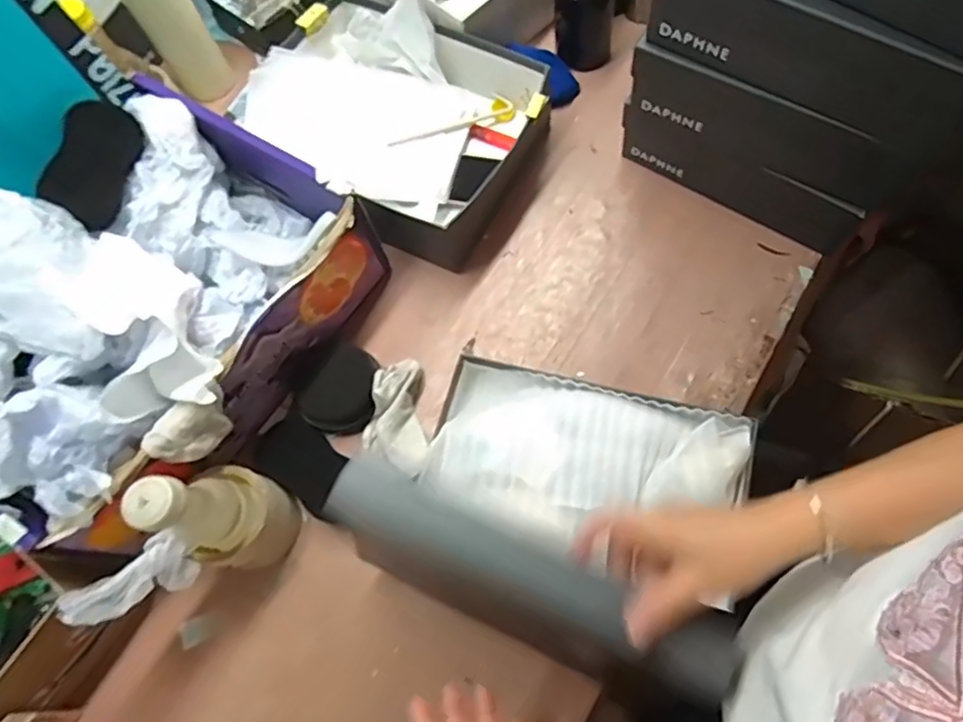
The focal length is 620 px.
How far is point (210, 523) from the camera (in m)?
0.51
